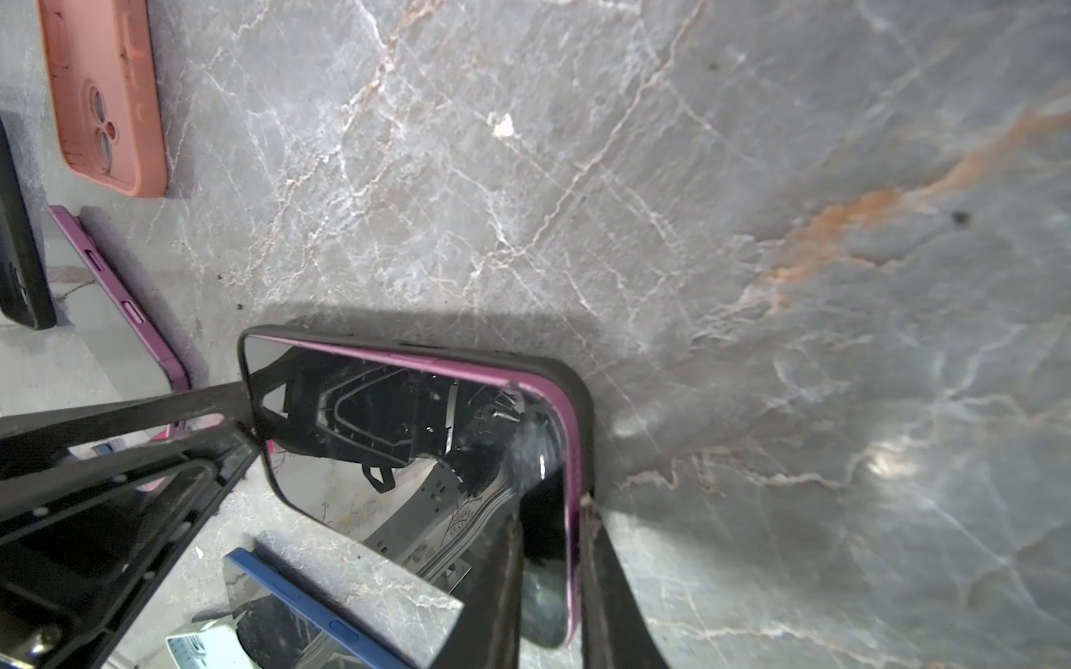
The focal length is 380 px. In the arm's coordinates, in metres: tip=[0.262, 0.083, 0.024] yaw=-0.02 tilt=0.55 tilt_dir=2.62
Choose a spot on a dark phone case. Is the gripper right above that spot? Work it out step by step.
Dark phone case: at (583, 406)
Going straight down, the gripper lands at: (554, 523)
Gap right in the picture ~ 0.004 m
Gap up in the picture ~ 0.028 m
Picture right, in the arm's axes = (cos(yaw), sin(yaw)) = (cos(-0.02), sin(-0.02)) = (1.000, -0.020)
Picture up, in the arm's axes = (-sin(yaw), cos(yaw)) = (0.020, 1.000)
Move = gap right * picture right + gap up * picture up = 0.004 * (1.000, -0.020) + 0.028 * (0.020, 1.000) = (0.005, 0.028) m
Goal = tip + move = (0.262, 0.083) + (0.005, 0.028) = (0.267, 0.111) m
Length of the move = sqrt(0.005**2 + 0.028**2) = 0.028 m
Lined up (within 0.02 m)? 0.028 >= 0.02, so no
